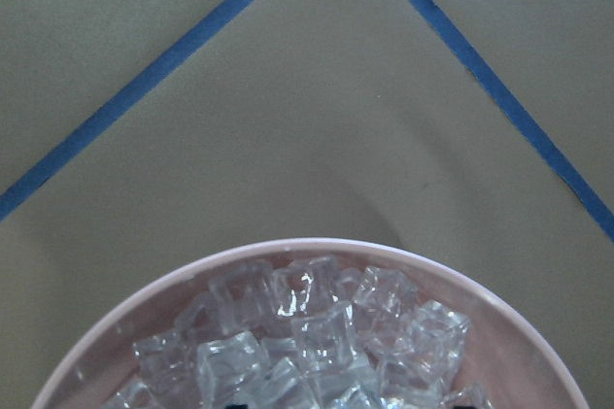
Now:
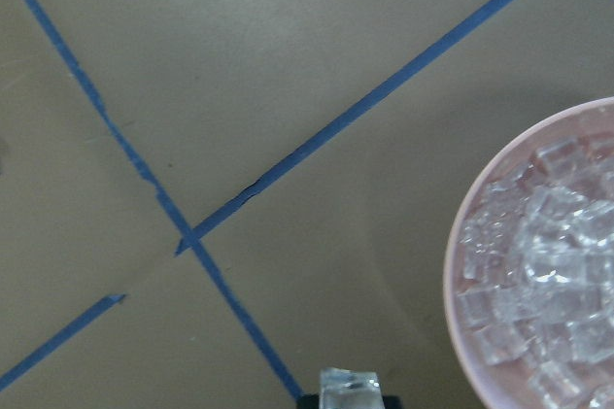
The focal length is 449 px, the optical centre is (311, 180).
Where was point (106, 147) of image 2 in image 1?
out of view
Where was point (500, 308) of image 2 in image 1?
out of view
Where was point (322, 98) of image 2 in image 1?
out of view
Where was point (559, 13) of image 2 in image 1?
[269, 56]
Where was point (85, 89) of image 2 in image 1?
out of view
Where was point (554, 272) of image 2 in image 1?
out of view
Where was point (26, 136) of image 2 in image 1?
out of view
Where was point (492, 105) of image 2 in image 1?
[189, 190]
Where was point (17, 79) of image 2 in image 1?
out of view
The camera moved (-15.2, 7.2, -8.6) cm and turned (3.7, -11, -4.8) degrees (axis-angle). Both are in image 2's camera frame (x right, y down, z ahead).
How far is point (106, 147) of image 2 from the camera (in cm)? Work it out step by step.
Match in image 1: out of view, so can't triangulate
Depth by eye ≈ 37.6 cm
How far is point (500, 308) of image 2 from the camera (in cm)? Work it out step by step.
Match in image 1: out of view, so can't triangulate
Depth by eye ≈ 27.4 cm
